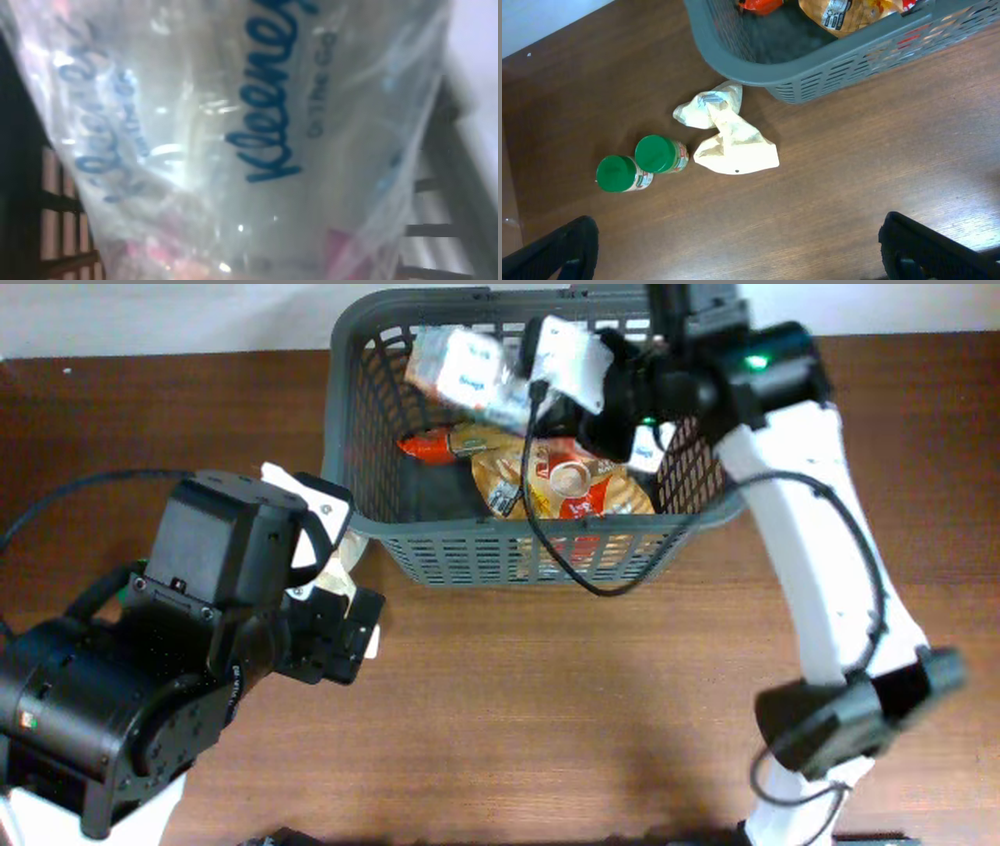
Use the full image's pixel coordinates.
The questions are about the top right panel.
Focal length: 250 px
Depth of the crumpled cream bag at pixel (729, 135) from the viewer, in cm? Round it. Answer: 44 centimeters
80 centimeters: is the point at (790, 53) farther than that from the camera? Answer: No
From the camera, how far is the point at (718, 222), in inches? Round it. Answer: 19 inches
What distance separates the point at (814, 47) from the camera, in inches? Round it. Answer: 18 inches
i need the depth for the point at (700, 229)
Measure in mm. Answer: 487 millimeters
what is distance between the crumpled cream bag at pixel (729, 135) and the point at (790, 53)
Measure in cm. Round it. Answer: 19 centimeters
